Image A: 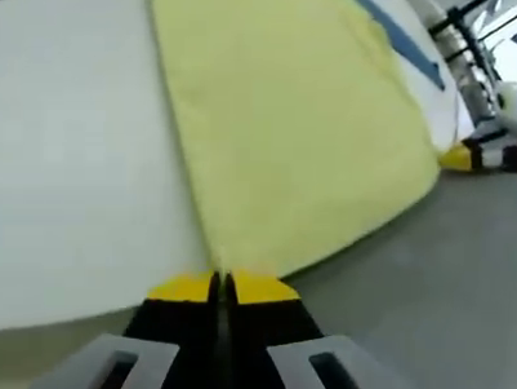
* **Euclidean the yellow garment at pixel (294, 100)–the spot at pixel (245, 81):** 1.7 inches.
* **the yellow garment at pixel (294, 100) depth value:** 7.6 inches.
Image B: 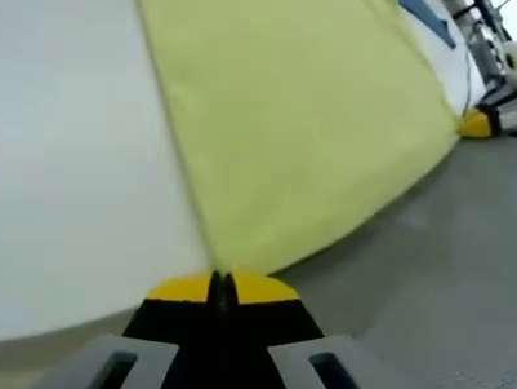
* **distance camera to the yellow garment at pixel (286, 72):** 6.3 inches.
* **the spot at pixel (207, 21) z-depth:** 5.4 inches.
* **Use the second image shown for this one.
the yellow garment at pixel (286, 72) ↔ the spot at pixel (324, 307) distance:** 5.9 inches.
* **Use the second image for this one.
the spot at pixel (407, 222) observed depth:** 8.5 inches.
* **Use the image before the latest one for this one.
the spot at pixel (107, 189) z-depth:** 4.5 inches.
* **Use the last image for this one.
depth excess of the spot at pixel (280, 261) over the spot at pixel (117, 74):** 1.2 inches.
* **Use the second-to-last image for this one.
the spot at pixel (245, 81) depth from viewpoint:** 6.8 inches.
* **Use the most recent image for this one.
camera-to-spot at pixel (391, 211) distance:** 8.1 inches.
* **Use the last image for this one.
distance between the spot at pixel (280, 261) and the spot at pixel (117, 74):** 5.0 inches.
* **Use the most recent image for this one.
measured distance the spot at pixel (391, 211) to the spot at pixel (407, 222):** 1.1 inches.
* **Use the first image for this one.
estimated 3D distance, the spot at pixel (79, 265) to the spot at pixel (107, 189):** 1.5 inches.
